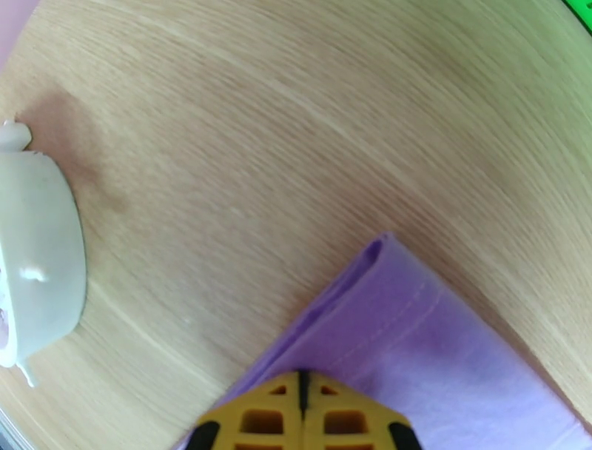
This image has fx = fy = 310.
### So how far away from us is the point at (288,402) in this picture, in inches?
Roughly 2.8 in.

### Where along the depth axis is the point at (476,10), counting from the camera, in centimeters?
I'd estimate 7.1 cm.

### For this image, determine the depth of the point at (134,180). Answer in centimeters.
Estimated at 9.0 cm.

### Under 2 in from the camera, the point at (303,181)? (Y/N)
N

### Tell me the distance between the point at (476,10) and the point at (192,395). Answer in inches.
About 6.9 in apart.

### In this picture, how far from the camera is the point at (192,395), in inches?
I'd say 4.0 in.

